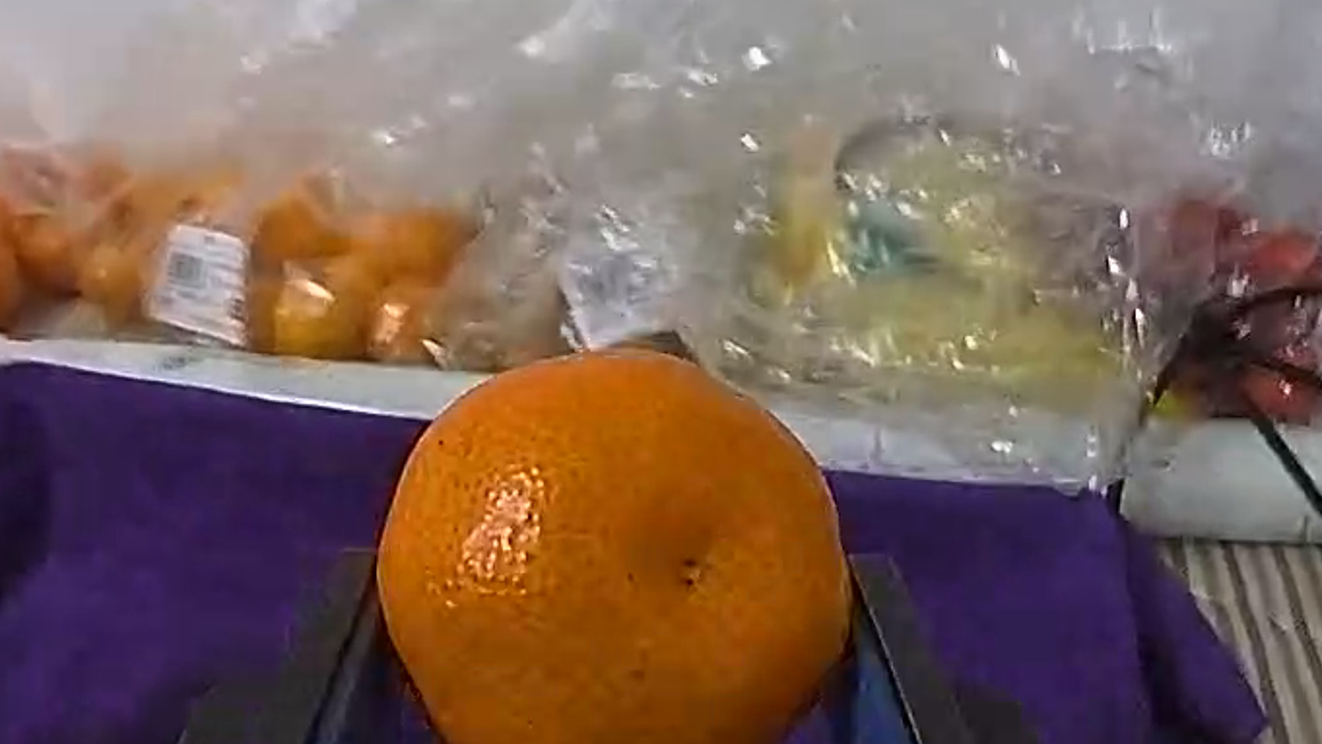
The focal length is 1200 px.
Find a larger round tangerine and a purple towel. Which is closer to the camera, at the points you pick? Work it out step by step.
Larger round tangerine: at (616, 579), depth ≈ 9.6 cm
Purple towel: at (127, 570), depth ≈ 31.9 cm
Compare the depths: 9.6 < 31.9
Answer: larger round tangerine
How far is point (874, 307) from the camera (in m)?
0.324
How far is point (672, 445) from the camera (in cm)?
10.4
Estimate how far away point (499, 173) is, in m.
0.412
